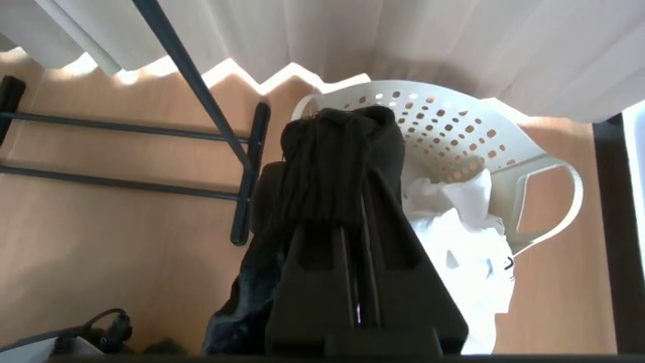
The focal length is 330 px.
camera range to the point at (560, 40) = 67.8 centimetres
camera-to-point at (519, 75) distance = 80.1 centimetres
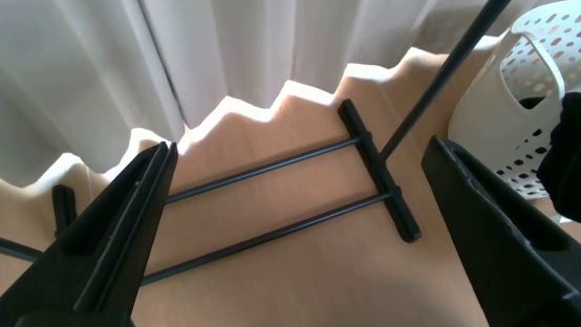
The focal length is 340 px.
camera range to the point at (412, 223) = 81.0 centimetres
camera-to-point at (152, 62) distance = 62.5 centimetres
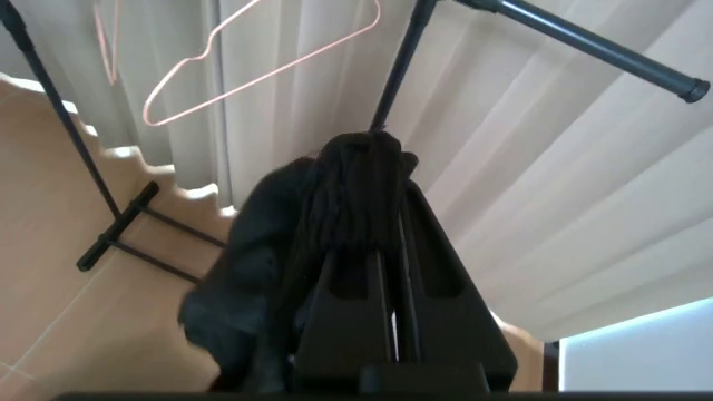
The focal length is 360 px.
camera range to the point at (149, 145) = 138.1 centimetres
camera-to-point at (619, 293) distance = 107.6 centimetres
